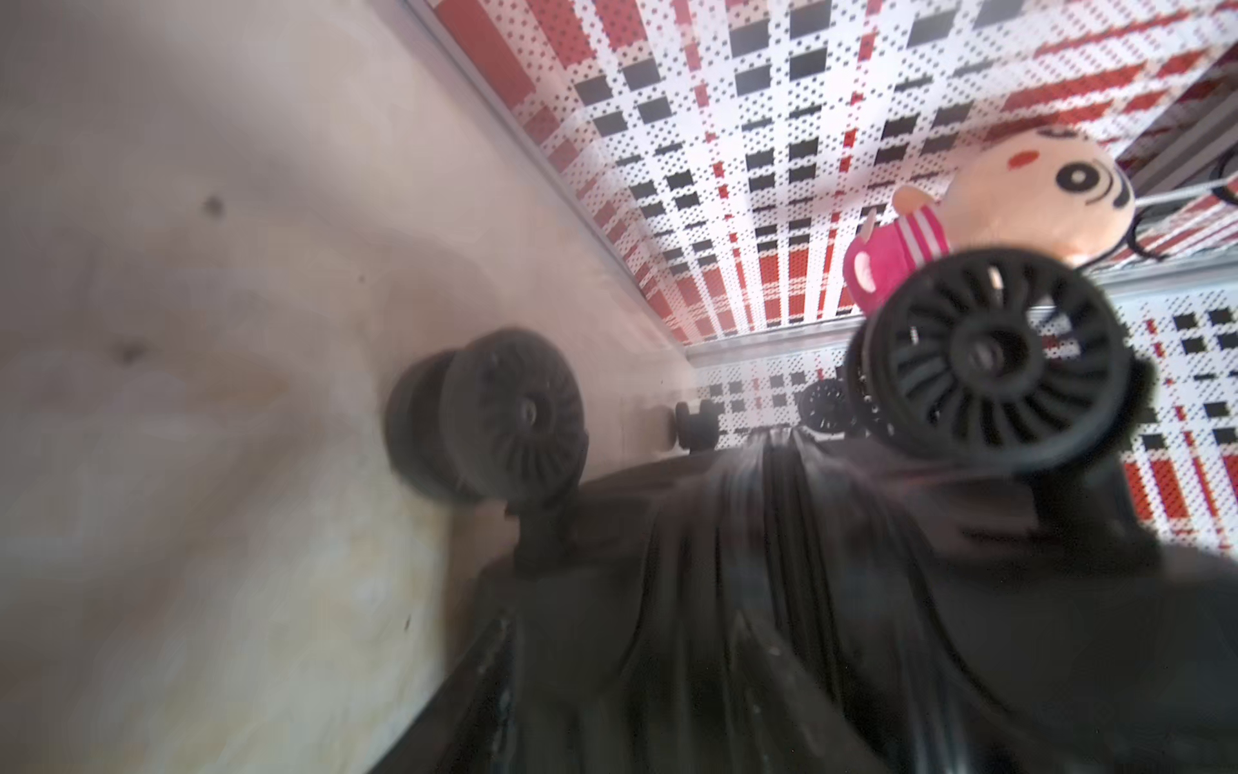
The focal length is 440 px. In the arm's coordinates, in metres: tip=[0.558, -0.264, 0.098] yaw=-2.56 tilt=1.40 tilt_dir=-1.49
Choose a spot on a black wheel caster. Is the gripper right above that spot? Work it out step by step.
Black wheel caster: at (995, 356)
Spot straight below the gripper: (356, 639)
Gap right in the picture ~ 0.010 m
Gap up in the picture ~ 0.052 m
Picture right, in the arm's axes = (cos(yaw), sin(yaw)) = (cos(-2.56), sin(-2.56)) = (-0.836, -0.549)
Picture up, in the arm's axes = (-sin(yaw), cos(yaw)) = (0.549, -0.836)
Move = gap right * picture right + gap up * picture up = 0.010 * (-0.836, -0.549) + 0.052 * (0.549, -0.836) = (0.020, -0.049) m
New position = tip + move = (0.558, -0.264) + (0.020, -0.049) = (0.578, -0.313) m
Distance to move = sqrt(0.020**2 + (-0.049)**2) = 0.053 m
Lined up (within 0.02 m)? 0.053 >= 0.02, so no
